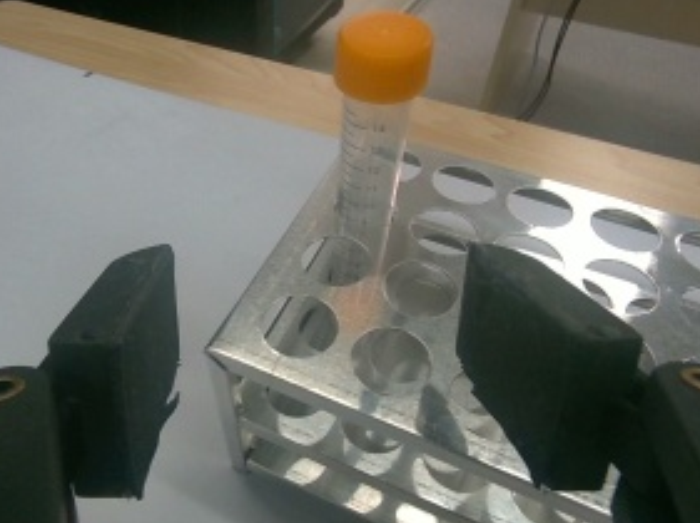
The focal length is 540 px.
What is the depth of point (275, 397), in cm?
14.5
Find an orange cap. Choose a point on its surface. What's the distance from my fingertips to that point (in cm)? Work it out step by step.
Where the fingertips would meet: at (323, 322), depth ≈ 11.2 cm
Orange cap: at (384, 38), depth ≈ 11.4 cm
Forward = object depth - fingertip depth = 11.4 - 11.2 = 0.2 cm
Right of the fingertips ≈ 1.3 cm
Down from the fingertips ≈ -6.0 cm
Total distance = √(forward² + right² + down²) = √(0.2² + 1.3² + (-6.0)²) = 6.1 cm
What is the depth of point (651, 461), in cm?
6.5
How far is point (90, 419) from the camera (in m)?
0.074
